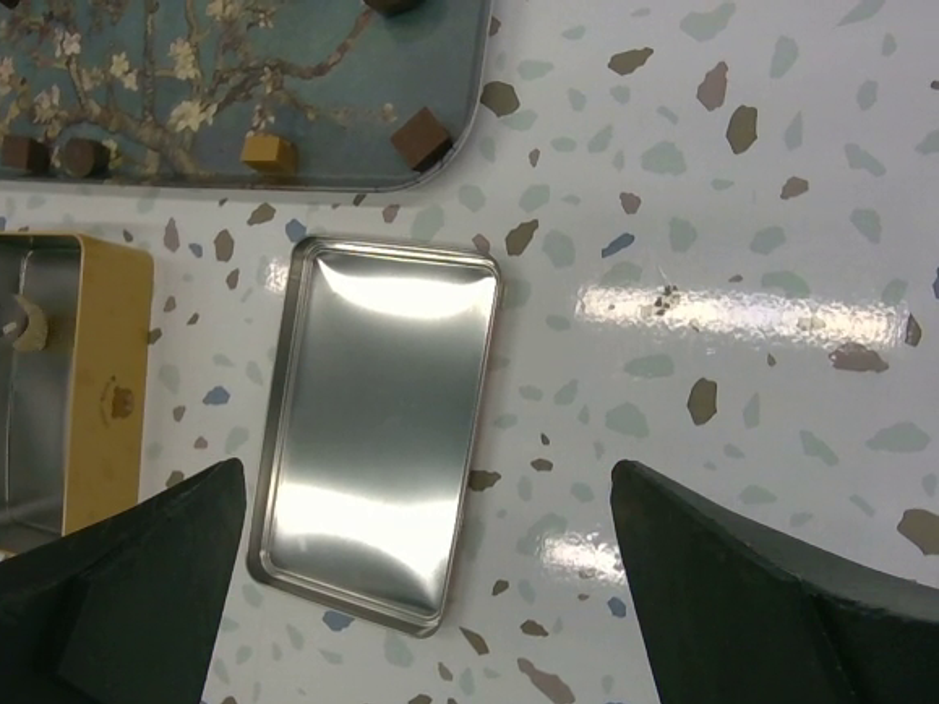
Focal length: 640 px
In the photo, is the tan cube at x=270, y=154 right or left of the dark brown cube at x=422, y=138? Answer: Left
In this gripper camera view, is the dark brown cube at x=422, y=138 too wide to fit between fingers that open to 1 cm? (Y/N) Answer: Y
